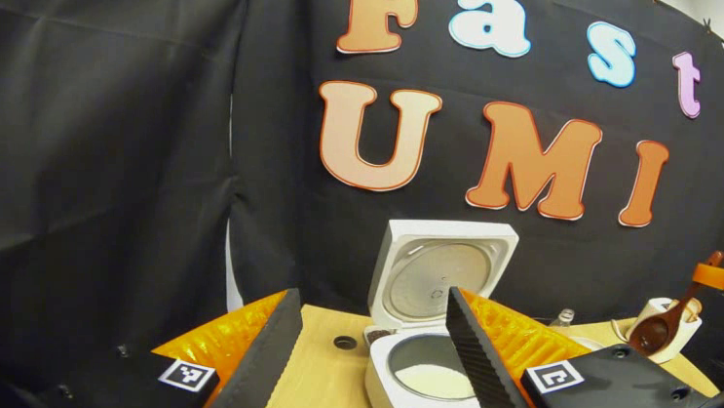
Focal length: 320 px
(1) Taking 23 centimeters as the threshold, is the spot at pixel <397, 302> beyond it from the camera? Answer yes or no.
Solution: yes
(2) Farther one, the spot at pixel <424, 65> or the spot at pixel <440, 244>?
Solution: The spot at pixel <424, 65> is deeper.
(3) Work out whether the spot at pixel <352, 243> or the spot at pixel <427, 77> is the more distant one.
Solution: The spot at pixel <352, 243> is the farther one.
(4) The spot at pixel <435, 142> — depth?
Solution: Somewhere near 78.8 centimeters.
